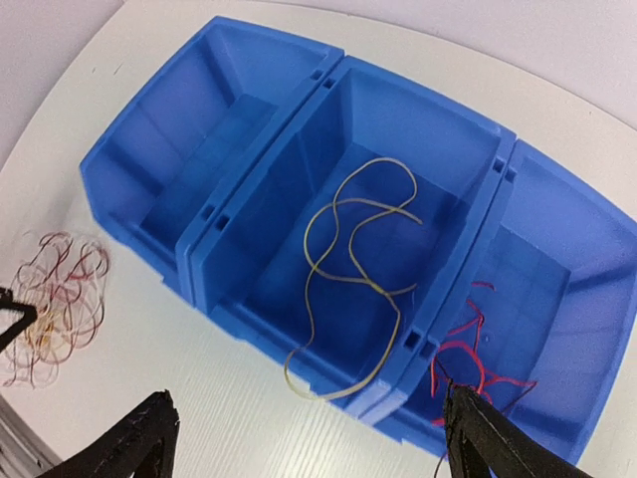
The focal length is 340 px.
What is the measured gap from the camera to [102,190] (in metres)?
0.280

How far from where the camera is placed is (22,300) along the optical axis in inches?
13.38

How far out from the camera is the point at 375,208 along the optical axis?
32.7cm

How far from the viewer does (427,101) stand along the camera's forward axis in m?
0.237

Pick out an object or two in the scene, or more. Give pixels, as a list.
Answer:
- single cable (348, 280)

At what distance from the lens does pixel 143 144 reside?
30.0 cm

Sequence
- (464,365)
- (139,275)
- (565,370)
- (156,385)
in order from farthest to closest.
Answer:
(139,275)
(156,385)
(464,365)
(565,370)

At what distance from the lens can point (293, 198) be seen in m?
0.296

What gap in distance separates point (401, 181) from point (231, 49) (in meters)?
0.226

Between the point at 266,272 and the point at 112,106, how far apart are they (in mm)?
347

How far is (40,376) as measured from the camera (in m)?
0.309

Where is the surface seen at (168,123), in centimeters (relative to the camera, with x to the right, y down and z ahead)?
(-14.5, -11.8, 31.4)

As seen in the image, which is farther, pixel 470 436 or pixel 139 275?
pixel 139 275

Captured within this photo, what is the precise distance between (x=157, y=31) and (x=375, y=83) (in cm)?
43.0

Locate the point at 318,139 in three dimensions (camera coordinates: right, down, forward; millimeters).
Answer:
(5, -82, 274)

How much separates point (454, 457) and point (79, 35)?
778mm

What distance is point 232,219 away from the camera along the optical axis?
22.2 cm

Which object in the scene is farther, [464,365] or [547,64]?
[547,64]
